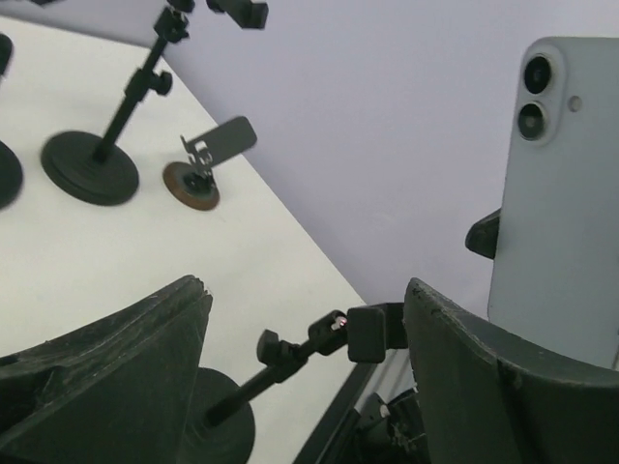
**Please identify which of the spot at pixel <239, 305> and the spot at pixel <122, 25> is nearest the camera. Answer in a sentence.**
Looking at the spot at pixel <239, 305> and the spot at pixel <122, 25>, the camera sits closer to the spot at pixel <239, 305>.

**how far away is the spot at pixel <353, 93> from the camera in this shot
[cm] Round it. Answer in a sentence.**
From where the picture was taken, the spot at pixel <353, 93> is about 75 centimetres away.

**Relative to the camera, is the spot at pixel <294, 186> nearer than the spot at pixel <437, 175>? Reply YES or NO.**
NO.

